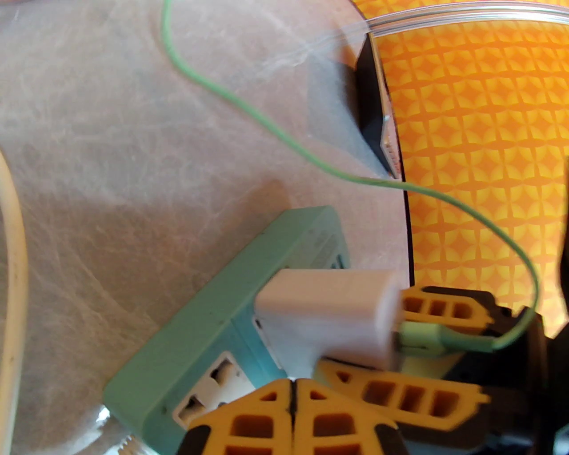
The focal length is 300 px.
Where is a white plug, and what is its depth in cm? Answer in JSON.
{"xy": [340, 315], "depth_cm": 9.3}
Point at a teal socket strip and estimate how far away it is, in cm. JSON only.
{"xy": [216, 323], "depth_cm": 10.4}
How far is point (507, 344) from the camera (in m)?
0.087
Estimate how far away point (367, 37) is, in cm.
28.4
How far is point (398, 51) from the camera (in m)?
0.517
